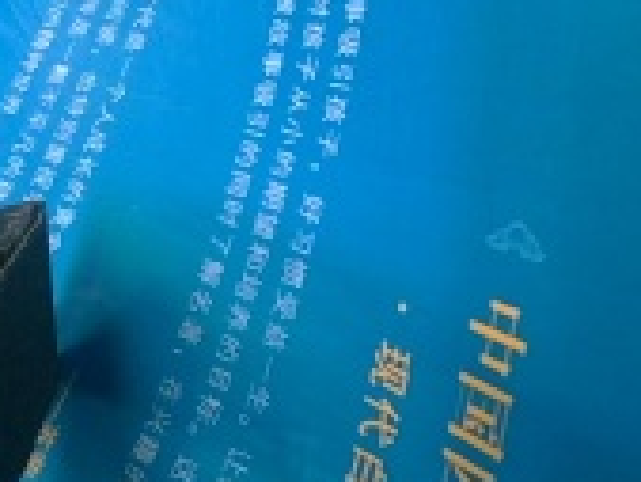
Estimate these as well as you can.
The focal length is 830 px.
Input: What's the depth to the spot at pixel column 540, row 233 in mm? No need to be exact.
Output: 82 mm, roughly.
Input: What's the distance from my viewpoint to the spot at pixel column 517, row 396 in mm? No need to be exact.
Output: Somewhere near 78 mm.
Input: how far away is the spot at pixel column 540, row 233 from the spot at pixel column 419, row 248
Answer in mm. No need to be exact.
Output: The distance is about 12 mm.
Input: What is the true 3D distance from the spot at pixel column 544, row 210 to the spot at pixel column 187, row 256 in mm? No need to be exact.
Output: Best guess: 37 mm.
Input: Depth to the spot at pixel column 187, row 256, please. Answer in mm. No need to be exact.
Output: Roughly 91 mm.
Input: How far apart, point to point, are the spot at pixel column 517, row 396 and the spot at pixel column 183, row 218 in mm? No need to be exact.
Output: I get 40 mm.
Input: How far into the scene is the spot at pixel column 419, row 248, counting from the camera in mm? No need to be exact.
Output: 85 mm.
